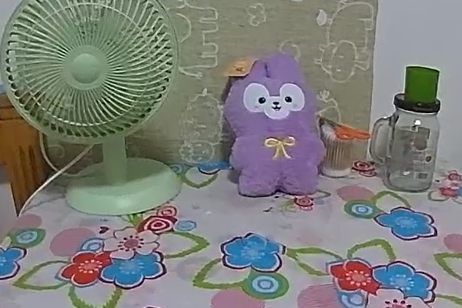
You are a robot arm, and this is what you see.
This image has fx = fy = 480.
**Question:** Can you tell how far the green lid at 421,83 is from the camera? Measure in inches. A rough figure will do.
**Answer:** It's 25 in away.

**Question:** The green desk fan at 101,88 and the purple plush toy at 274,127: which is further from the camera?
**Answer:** The purple plush toy is further away.

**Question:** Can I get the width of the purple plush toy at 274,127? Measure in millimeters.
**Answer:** Just about 133 mm.

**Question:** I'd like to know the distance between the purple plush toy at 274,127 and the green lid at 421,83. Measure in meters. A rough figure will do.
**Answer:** My estimate is 0.23 m.

